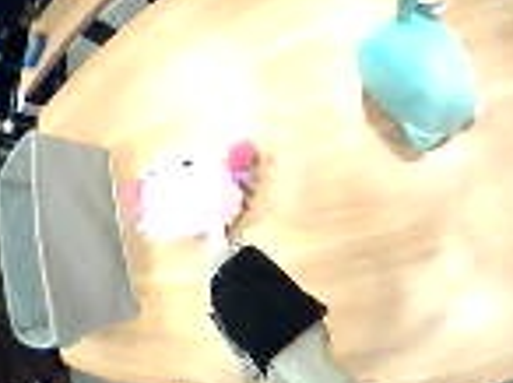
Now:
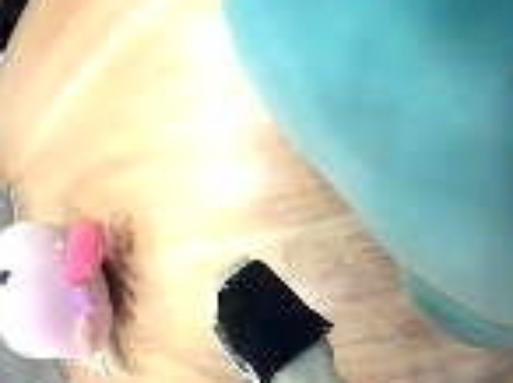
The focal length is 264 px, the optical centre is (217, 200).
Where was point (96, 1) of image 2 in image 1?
[228, 34]
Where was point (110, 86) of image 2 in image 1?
[246, 80]
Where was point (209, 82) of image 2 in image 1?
[310, 83]
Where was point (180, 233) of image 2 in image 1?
[293, 147]
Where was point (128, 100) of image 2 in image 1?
[260, 88]
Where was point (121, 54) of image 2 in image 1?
[254, 66]
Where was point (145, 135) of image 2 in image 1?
[273, 104]
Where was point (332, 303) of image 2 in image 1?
[368, 163]
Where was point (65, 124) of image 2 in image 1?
[198, 101]
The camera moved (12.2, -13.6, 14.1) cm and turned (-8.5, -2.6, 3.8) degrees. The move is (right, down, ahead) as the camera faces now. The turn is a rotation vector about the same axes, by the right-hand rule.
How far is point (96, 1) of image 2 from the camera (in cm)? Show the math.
Match in image 1: (228, 34)
Lens distortion: too large to triangulate
Estimated depth: about 18.7 cm
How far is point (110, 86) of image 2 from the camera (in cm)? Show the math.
Match in image 1: (246, 80)
Lens distortion: too large to triangulate
Estimated depth: about 17.8 cm
